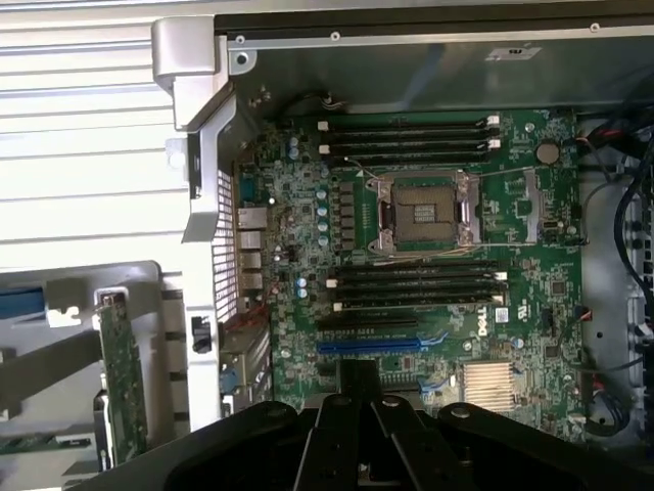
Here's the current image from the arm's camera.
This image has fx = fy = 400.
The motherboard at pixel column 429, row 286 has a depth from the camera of 35.7cm.
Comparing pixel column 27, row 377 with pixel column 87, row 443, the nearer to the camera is pixel column 27, row 377.
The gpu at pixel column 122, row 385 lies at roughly 32.1cm from the camera.
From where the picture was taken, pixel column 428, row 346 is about 36.1cm away.
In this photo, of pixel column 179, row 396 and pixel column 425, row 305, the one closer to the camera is pixel column 425, row 305.
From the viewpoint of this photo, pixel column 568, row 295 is 36.1cm away.
